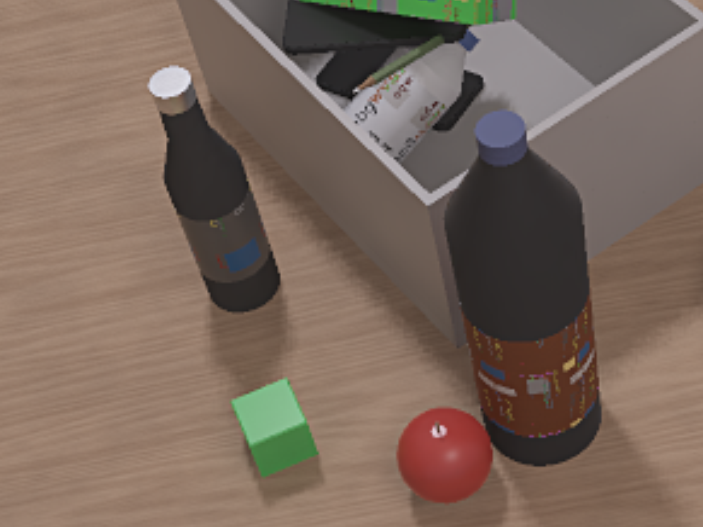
Kindly provide the distance between the bottle at x=411, y=97 and the spot at pixel x=150, y=143. Measure in centimeters. Write numbers in words.
twenty-seven centimetres

Find the distance between the spot at pixel x=131, y=194 and the spot at pixel x=585, y=342. Measure in centimeters. Write numbers in words.
forty-nine centimetres

For this image, determine the depth of the spot at pixel x=474, y=114. Measure in centimeters. Write numbers in words.
one hundred forty-two centimetres

